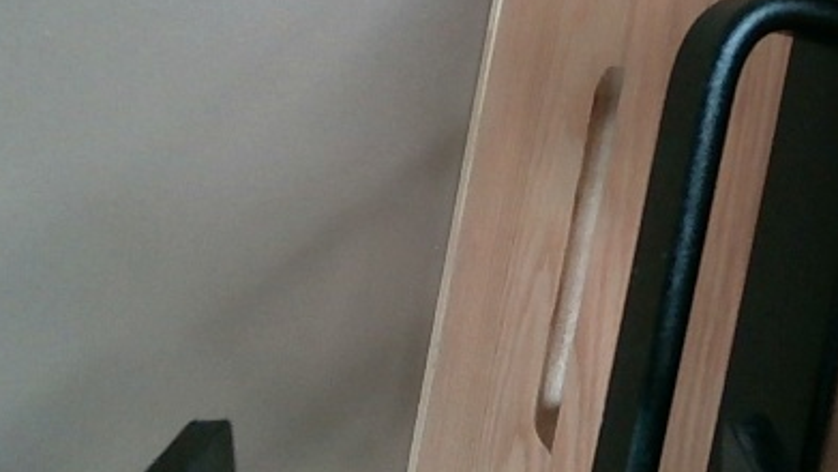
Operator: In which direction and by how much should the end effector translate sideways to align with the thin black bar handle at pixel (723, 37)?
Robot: right by 45 millimeters
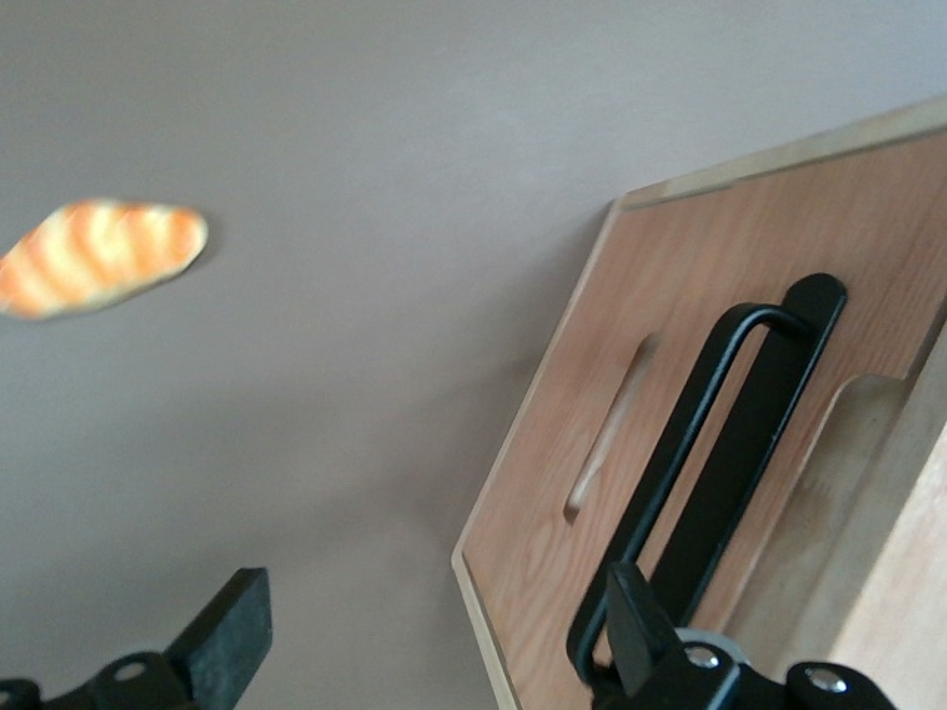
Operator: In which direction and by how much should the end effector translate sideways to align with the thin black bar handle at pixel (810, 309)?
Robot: right by 142 millimeters
